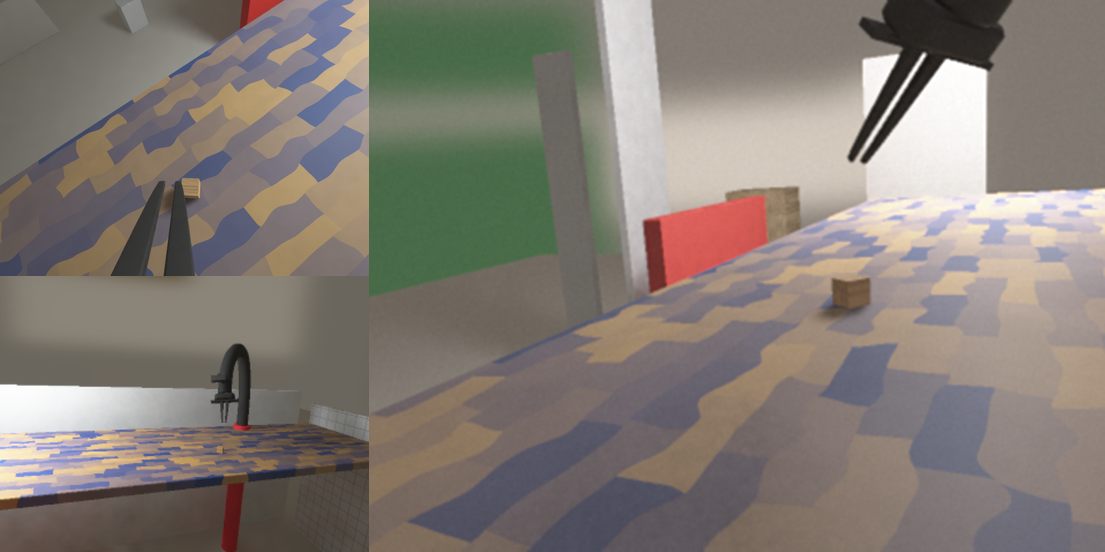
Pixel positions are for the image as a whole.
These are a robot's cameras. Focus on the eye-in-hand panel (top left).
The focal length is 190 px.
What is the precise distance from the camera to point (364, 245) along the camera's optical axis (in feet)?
0.677

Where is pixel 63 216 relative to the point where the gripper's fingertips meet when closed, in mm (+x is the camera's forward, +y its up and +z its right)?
(125, -80, -169)

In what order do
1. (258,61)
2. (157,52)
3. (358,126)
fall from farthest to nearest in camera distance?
(157,52) > (258,61) > (358,126)

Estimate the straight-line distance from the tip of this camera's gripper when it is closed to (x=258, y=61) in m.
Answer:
0.299

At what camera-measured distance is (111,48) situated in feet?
5.292

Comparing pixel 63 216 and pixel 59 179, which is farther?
pixel 59 179

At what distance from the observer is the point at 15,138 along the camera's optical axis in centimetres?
135.0

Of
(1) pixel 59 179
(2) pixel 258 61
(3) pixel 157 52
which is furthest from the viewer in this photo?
(3) pixel 157 52

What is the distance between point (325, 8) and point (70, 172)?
22.53 inches

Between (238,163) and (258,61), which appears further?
(258,61)

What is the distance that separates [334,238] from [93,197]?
12.60 inches

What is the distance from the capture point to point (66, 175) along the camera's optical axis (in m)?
0.309

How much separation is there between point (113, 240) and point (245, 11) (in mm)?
1244

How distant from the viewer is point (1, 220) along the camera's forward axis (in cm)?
29.4

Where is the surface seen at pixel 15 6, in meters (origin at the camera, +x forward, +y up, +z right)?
(1.580, 1.116, -1.429)

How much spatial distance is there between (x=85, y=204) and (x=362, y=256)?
0.353m

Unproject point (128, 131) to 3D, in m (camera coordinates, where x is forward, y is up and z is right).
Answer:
(0.327, 0.013, -0.097)

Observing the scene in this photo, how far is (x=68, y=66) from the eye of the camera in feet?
5.274

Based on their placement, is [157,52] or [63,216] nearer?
[63,216]

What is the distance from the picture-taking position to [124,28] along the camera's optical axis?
1.706 meters

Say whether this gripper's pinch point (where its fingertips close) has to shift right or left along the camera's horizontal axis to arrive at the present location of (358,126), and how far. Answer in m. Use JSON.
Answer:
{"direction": "right", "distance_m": 0.257}

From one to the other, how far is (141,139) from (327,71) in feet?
1.084

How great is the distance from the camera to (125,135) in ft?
1.062

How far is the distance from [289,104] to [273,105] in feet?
0.076

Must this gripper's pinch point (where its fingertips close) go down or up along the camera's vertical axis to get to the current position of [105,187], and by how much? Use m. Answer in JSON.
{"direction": "down", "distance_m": 0.039}

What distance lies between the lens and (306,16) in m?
0.372

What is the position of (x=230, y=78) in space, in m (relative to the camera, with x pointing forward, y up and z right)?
(0.338, 0.108, 0.084)
